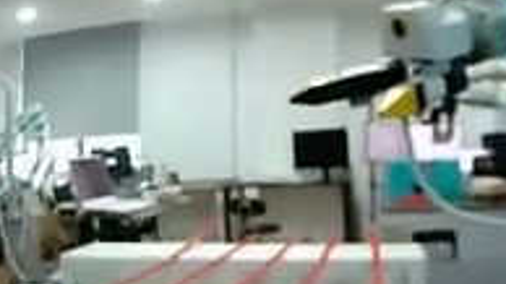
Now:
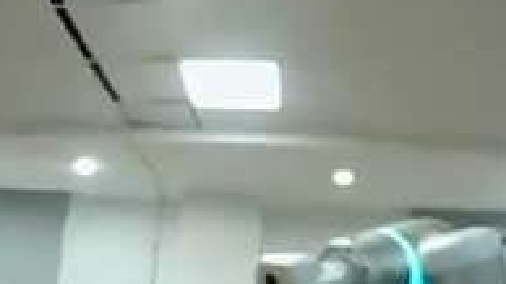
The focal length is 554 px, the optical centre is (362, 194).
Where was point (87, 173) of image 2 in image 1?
[156, 0]
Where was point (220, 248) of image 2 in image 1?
[297, 56]
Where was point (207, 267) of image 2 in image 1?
[286, 75]
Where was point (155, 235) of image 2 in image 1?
[231, 51]
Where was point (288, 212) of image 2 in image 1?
[364, 12]
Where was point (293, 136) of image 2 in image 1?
out of view
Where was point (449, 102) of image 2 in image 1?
out of view
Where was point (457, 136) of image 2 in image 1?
out of view
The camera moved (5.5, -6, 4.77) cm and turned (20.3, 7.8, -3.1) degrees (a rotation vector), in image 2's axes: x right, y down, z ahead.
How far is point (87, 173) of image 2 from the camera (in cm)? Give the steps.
Same point in image 1: (156, 0)
Lens distortion: too large to triangulate
Estimated depth ≈ 476.2 cm
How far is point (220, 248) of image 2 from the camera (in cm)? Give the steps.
Same point in image 1: (297, 56)
Lens distortion: small
Without the rotation = (297, 56) rotated by (-20.3, -7.8, 3.1) degrees = (223, 249)
Parallax in x = 223 - 220 = 3 px, too small to triangulate
Estimated depth ≈ 529.2 cm
